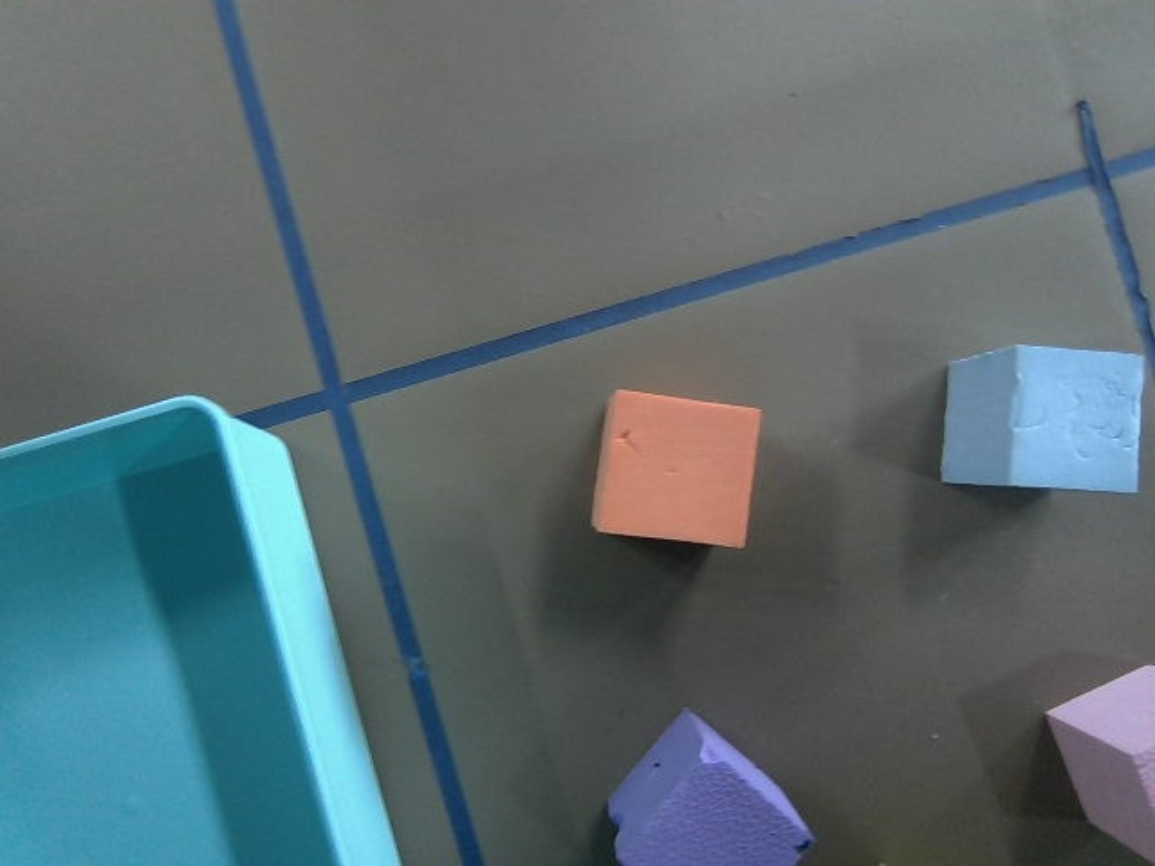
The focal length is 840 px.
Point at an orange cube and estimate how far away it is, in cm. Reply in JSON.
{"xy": [675, 468], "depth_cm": 35.4}
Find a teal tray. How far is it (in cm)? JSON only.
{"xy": [183, 726], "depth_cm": 39.4}
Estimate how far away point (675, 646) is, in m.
0.410
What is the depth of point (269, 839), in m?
0.394
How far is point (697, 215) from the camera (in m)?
0.418
